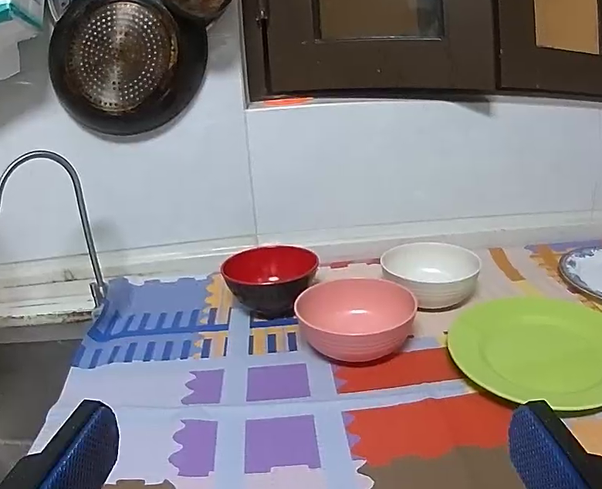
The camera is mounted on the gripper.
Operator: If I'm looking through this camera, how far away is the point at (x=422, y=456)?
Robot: 340 millimeters.
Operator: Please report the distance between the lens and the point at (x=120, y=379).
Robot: 470 millimeters.
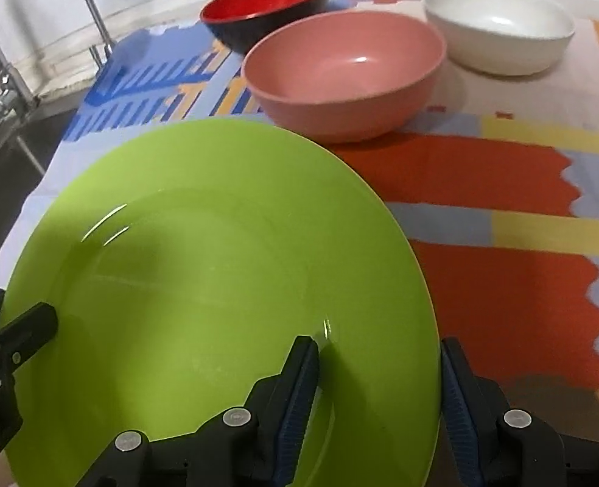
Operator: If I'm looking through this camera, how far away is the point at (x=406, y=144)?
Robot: 221 millimeters.
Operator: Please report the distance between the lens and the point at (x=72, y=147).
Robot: 335 millimeters.
